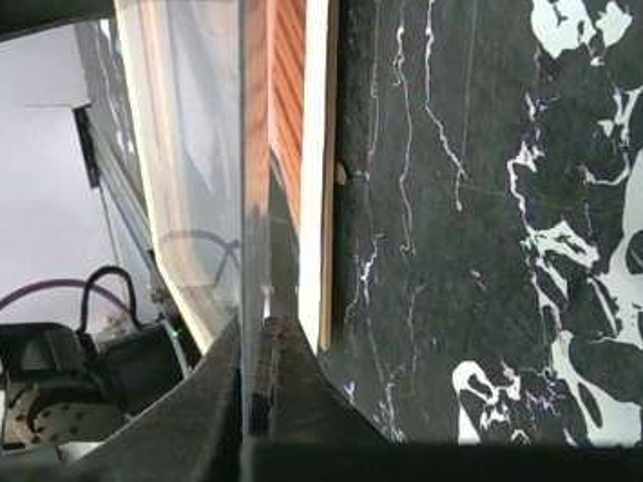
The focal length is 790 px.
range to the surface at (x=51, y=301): 0.91 metres
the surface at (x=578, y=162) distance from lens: 0.15 metres
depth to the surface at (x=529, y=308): 0.18 metres
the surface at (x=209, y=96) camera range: 0.35 metres
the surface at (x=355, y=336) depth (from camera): 0.29 metres
